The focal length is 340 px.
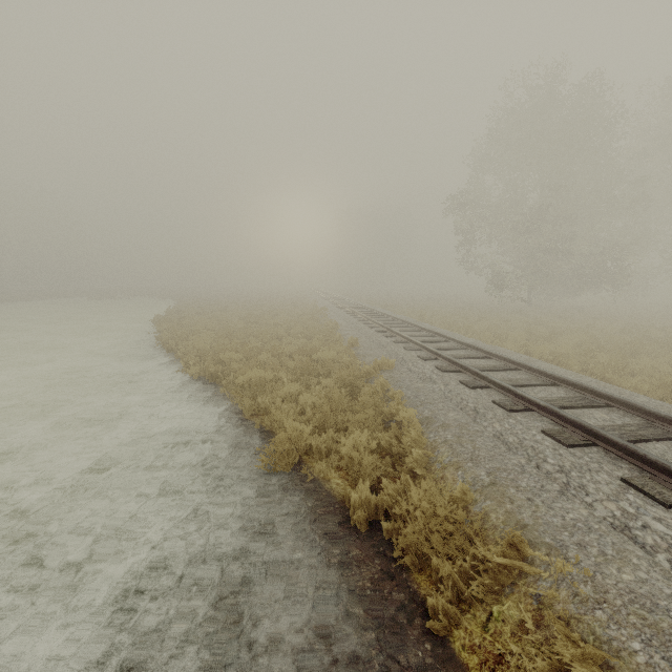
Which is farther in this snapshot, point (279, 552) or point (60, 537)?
point (60, 537)

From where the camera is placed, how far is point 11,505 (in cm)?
475

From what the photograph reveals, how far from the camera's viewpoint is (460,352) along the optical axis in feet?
34.2

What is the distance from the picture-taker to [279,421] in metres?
6.54

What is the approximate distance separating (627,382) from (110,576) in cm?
1089

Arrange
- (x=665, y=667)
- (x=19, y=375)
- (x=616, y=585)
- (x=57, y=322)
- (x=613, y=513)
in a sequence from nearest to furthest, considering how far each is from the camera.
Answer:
(x=665, y=667)
(x=616, y=585)
(x=613, y=513)
(x=19, y=375)
(x=57, y=322)

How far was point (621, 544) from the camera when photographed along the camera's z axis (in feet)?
10.1

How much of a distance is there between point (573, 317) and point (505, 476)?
22594mm

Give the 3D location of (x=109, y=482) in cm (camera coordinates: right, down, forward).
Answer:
(-350, 227, 520)

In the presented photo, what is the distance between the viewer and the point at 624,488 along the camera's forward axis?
367 centimetres

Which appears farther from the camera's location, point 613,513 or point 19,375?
point 19,375

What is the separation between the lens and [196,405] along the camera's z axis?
799 centimetres

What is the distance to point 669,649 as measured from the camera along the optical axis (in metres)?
2.23

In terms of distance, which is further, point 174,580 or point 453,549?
point 174,580

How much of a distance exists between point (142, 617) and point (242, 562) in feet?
3.13

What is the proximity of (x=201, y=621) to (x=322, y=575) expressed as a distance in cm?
116

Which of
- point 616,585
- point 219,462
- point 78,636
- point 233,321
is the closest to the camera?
point 616,585

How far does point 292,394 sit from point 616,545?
19.0 ft

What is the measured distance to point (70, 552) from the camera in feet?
12.8
